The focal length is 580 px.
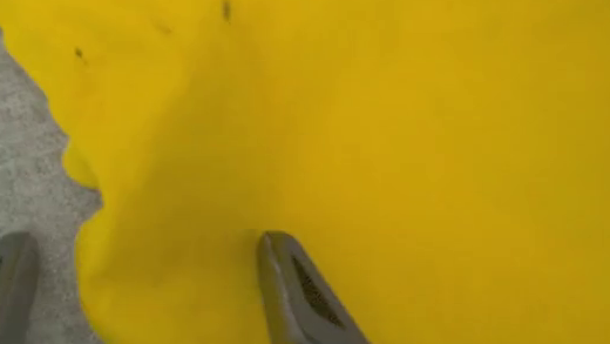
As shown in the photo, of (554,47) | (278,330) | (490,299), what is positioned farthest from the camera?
(554,47)

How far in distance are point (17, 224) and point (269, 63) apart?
58 mm

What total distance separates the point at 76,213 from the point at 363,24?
74mm

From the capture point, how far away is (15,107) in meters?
0.10

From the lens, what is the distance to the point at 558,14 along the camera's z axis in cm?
15.3

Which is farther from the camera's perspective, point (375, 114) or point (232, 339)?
point (375, 114)

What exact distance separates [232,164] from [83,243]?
3.1cm

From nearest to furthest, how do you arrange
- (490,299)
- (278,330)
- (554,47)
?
(278,330)
(490,299)
(554,47)

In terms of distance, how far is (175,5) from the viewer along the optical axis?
113mm

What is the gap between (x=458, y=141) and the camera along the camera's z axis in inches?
5.19

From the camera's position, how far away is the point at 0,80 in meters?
0.10

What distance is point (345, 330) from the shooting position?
0.08m

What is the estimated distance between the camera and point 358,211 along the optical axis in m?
0.12

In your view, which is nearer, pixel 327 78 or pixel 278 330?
pixel 278 330

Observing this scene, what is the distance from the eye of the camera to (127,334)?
0.09 m

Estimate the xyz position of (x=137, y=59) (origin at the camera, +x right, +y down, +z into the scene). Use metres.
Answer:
(-0.030, -0.021, 0.103)

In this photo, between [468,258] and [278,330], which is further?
[468,258]

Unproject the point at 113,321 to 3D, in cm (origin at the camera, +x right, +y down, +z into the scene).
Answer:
(-3.1, 2.5, 9.1)

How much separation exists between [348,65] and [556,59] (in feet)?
0.17

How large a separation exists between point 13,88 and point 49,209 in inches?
1.02

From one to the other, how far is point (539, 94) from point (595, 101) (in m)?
0.01

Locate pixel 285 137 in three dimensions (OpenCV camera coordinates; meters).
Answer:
(-0.004, -0.007, 0.117)

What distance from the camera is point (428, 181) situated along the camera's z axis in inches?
4.97
